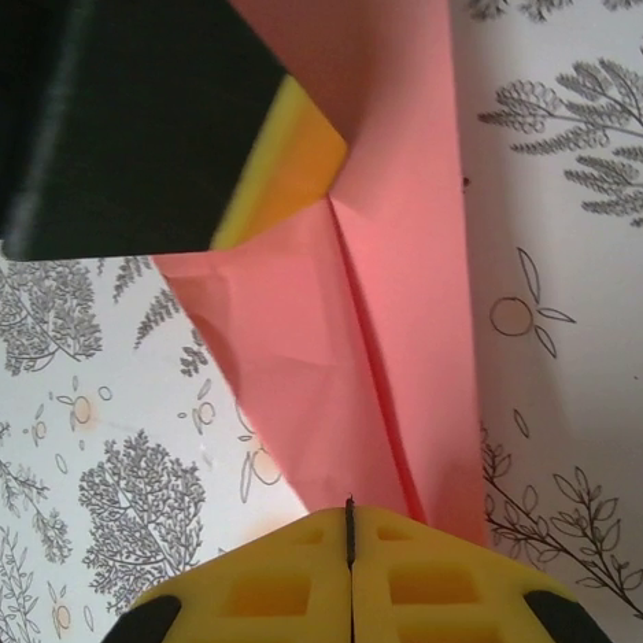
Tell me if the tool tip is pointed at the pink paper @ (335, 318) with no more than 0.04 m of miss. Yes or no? Yes
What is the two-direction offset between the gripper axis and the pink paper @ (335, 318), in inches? It's 0.1 in left and 0.8 in up.
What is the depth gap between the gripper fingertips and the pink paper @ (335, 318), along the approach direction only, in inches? Looks like 1.8 in.
